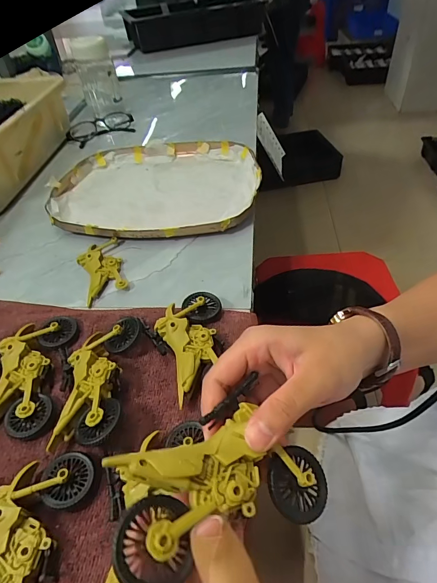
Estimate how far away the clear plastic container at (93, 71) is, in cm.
68.8
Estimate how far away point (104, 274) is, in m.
0.417
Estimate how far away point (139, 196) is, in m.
0.526
